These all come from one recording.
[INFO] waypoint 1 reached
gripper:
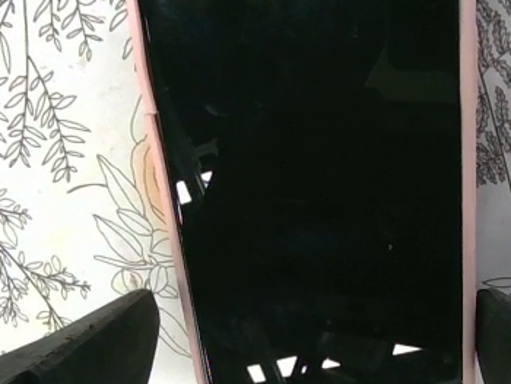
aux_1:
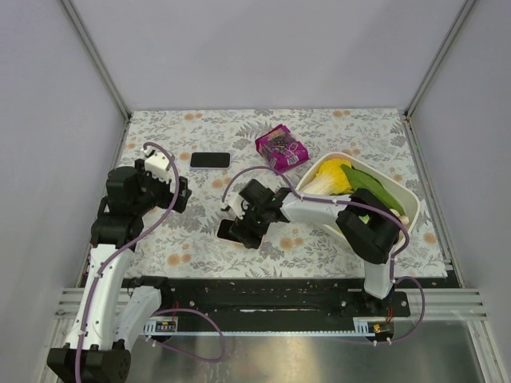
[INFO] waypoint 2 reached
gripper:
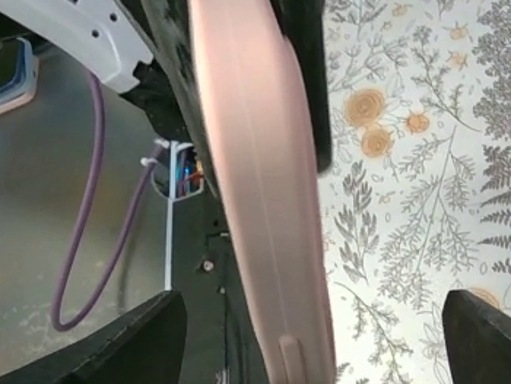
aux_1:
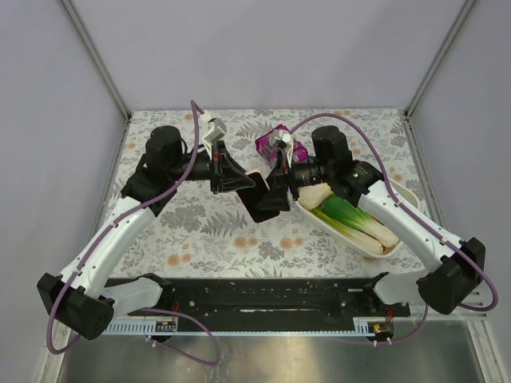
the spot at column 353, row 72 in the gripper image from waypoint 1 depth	12.6 centimetres
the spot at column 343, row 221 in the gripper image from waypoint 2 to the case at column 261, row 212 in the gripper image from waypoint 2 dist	41.3 centimetres
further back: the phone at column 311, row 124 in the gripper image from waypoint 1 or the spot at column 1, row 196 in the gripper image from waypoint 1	the spot at column 1, row 196 in the gripper image from waypoint 1
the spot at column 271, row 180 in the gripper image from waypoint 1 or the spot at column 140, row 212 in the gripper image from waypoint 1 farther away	the spot at column 140, row 212 in the gripper image from waypoint 1
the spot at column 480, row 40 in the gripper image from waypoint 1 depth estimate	12.8 centimetres
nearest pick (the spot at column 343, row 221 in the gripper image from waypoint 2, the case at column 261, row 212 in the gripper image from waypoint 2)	the case at column 261, row 212 in the gripper image from waypoint 2
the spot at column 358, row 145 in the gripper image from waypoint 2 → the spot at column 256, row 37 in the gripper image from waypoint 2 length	43.9 centimetres
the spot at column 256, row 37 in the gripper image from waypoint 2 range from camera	7.9 centimetres
